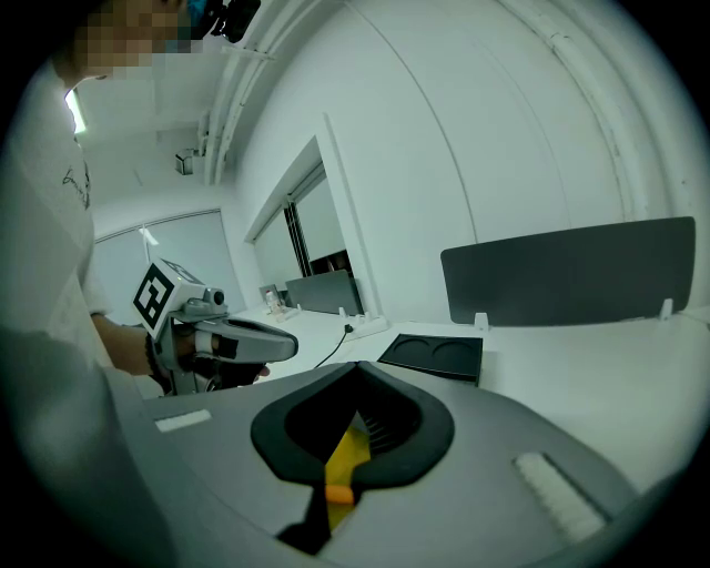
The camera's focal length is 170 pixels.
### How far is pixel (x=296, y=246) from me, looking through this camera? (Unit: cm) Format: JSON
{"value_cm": 149.7}

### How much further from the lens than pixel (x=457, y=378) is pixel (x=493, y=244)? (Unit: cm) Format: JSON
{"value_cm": 10.9}

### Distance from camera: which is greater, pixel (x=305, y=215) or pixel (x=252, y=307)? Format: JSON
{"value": "pixel (x=252, y=307)"}

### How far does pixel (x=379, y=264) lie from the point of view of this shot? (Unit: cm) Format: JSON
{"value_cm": 74.9}

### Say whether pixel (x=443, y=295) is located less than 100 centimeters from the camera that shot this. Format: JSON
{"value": true}

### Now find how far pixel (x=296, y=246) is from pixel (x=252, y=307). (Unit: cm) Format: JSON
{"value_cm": 143.3}

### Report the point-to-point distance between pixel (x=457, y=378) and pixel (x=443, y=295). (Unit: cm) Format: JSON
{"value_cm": 39.8}

